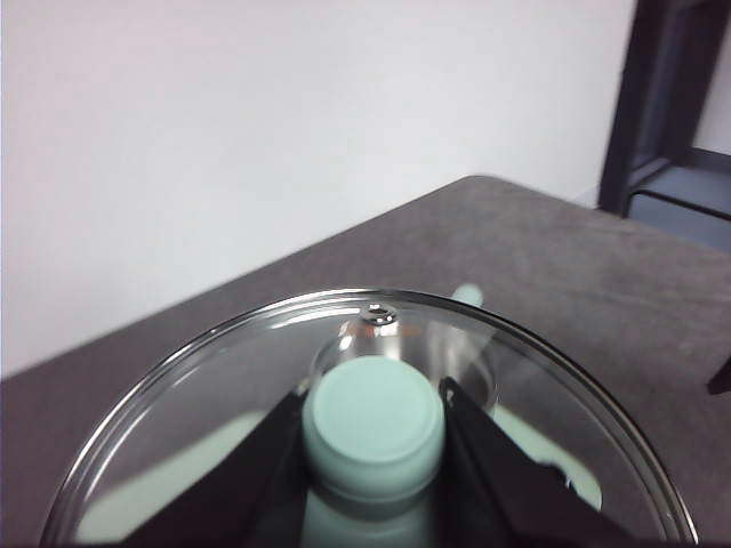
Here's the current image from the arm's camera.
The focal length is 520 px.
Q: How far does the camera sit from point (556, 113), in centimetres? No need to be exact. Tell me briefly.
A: The camera depth at point (556, 113) is 126 centimetres.
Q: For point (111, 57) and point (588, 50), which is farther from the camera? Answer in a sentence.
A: Depth comparison of point (111, 57) and point (588, 50): the farther is point (588, 50).
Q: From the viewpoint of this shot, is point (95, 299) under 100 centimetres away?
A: Yep.
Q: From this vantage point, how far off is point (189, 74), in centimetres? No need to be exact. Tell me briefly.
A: The picture puts point (189, 74) at a depth of 63 centimetres.
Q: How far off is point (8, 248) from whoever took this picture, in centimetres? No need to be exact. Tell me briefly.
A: The range from the camera to point (8, 248) is 57 centimetres.
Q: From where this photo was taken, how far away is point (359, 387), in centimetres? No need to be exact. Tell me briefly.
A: Point (359, 387) appears at a camera distance of 10 centimetres.
